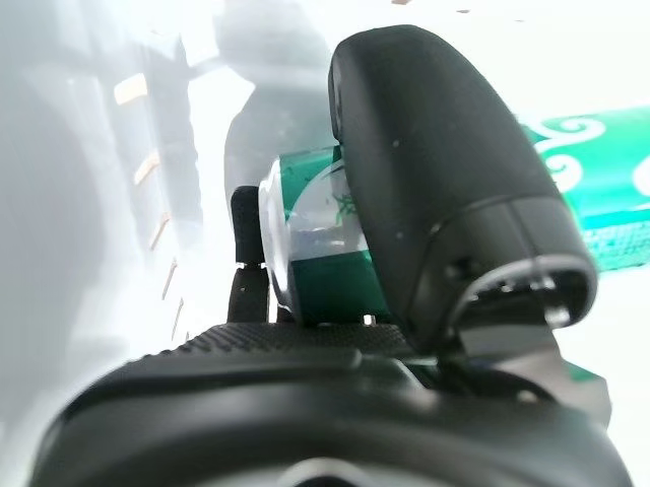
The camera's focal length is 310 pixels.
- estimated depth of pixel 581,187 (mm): 82
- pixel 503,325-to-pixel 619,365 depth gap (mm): 149
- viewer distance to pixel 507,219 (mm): 46
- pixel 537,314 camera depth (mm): 51
